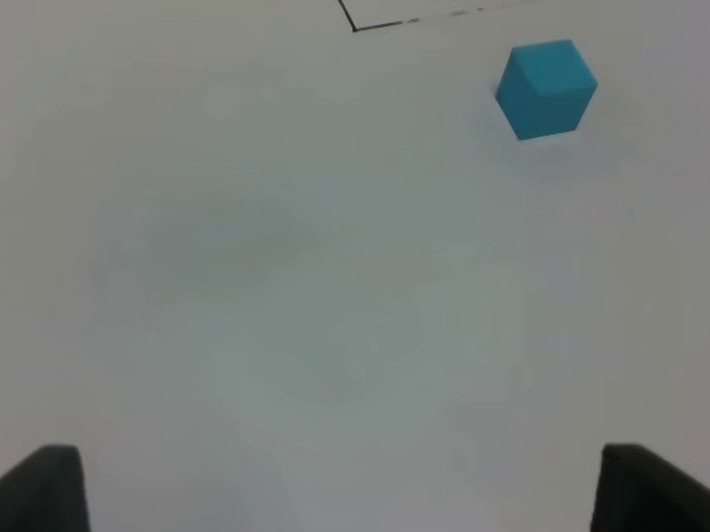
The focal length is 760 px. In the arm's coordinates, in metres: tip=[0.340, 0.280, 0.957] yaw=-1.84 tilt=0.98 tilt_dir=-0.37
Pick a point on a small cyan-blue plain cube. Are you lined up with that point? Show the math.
Small cyan-blue plain cube: pixel (546, 88)
Where the gripper would land if lowered vertically: below the image
Gap right in the image ≈ 0.150 m
Gap up in the image ≈ 0.288 m
Image right, in the arm's axes = (cos(yaw), sin(yaw)) = (cos(-1.84), sin(-1.84)) = (-0.266, -0.964)
Image up, in the arm's axes = (-sin(yaw), cos(yaw)) = (0.964, -0.266)
Move = gap right · image right + gap up · image up = 0.150 · (-0.266, -0.964) + 0.288 · (0.964, -0.266) = (0.238, -0.221) m
Goal = tip + move = (0.340, 0.280) + (0.238, -0.221) = (0.578, 0.059) m
Distance to move = √(0.238² + (-0.221)²) = 0.325 m
Lined up (within 0.02 m)? 0.325 ≥ 0.02, so no
